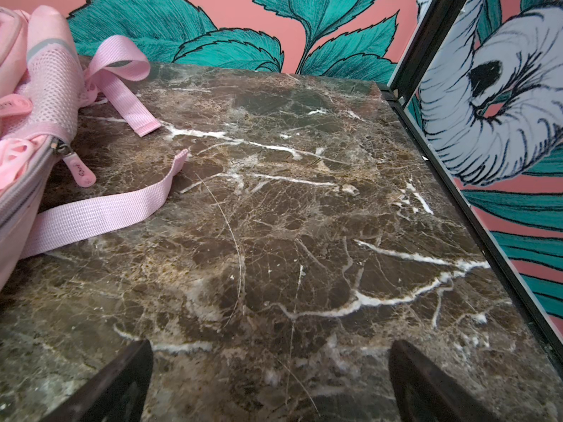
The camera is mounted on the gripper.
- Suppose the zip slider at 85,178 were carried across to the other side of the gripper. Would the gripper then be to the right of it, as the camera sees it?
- no
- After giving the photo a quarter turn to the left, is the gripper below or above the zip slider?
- above
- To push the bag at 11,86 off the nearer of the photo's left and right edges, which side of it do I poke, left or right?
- right
